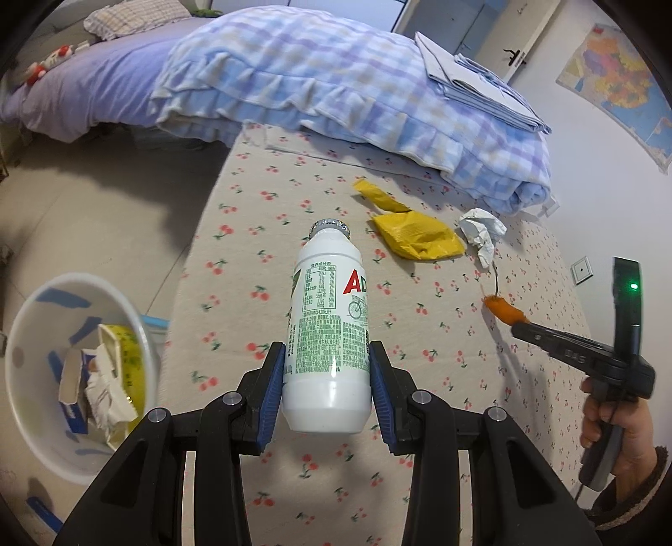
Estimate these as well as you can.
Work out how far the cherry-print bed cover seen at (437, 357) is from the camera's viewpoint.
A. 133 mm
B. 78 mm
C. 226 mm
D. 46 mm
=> C. 226 mm
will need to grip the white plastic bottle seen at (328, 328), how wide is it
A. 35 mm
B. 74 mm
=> A. 35 mm
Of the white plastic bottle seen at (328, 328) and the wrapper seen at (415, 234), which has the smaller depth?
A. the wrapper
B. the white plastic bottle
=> B. the white plastic bottle
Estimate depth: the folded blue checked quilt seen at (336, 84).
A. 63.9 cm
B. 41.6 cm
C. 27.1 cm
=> C. 27.1 cm
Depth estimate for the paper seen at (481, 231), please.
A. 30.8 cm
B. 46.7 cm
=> A. 30.8 cm
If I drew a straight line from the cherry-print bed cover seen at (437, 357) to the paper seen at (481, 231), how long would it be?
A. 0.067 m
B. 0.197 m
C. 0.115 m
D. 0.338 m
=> B. 0.197 m
